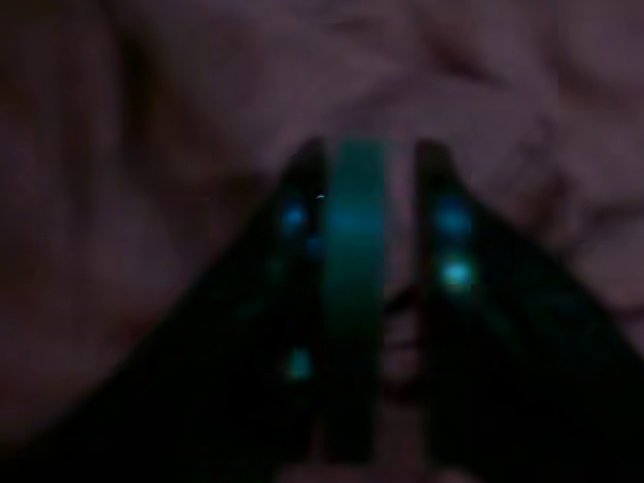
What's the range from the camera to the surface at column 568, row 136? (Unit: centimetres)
18.3 cm.
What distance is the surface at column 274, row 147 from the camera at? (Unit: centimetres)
18.7 cm.
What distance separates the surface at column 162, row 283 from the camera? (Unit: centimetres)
19.9 cm.
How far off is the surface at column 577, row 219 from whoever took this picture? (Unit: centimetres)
18.9 cm.
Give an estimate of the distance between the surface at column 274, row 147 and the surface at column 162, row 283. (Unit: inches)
1.8 in.
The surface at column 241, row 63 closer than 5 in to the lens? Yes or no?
No.
